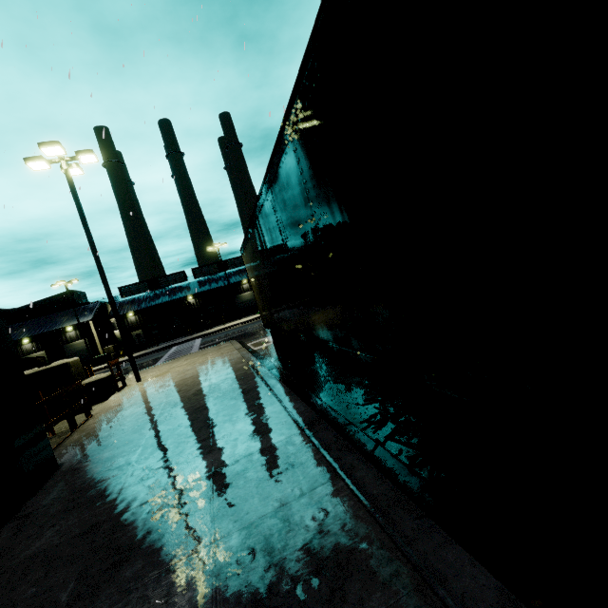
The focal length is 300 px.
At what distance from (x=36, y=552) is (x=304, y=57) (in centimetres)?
566

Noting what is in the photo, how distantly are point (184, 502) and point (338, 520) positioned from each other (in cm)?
191

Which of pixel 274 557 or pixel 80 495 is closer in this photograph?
pixel 274 557

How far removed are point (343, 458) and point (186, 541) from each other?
1.66 m

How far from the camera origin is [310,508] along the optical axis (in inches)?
107

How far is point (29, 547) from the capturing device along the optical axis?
11.3 ft

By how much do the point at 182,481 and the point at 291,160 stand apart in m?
4.19

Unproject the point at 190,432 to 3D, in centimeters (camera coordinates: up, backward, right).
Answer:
(-230, -544, -203)

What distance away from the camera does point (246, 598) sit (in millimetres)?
2082

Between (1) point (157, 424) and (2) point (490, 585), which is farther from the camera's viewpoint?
(1) point (157, 424)

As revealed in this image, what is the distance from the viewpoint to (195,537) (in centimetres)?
281

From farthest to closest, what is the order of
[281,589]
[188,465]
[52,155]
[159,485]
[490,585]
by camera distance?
[52,155] → [188,465] → [159,485] → [281,589] → [490,585]

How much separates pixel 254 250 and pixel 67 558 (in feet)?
20.9

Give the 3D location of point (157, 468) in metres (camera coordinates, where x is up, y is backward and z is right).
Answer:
(-2.40, -4.43, -2.14)

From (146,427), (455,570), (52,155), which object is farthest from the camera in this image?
(52,155)

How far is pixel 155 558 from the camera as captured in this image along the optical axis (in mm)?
2703

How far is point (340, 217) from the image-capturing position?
2842mm

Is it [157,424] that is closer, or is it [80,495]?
[80,495]

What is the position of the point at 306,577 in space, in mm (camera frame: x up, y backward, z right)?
(-1888, -2102, 16)

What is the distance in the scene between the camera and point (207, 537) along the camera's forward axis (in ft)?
9.06

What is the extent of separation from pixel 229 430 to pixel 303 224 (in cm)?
352

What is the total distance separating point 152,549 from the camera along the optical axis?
282 centimetres

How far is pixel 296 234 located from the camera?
4211mm
